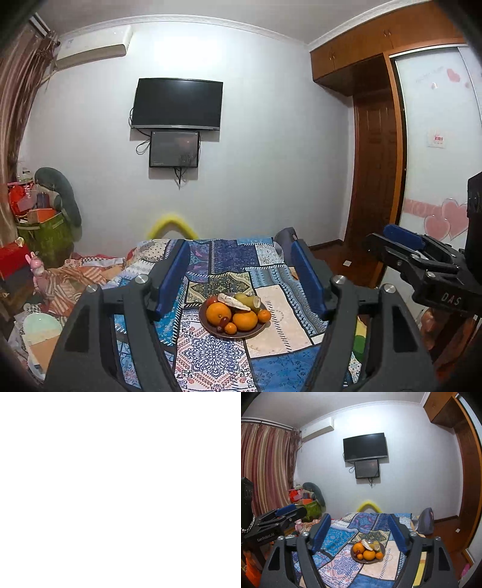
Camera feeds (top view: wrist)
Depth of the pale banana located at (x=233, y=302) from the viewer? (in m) That's 0.418 m.
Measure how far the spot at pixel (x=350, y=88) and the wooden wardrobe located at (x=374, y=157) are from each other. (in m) Best guess: 0.881 m.
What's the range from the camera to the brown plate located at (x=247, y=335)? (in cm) Roughly 36.7 cm from the viewpoint.
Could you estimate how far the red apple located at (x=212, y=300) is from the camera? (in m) Its depth is about 0.466 m.
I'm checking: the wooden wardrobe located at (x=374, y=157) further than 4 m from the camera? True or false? False.
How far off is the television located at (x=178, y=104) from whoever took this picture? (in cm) It's 129.6 cm away.
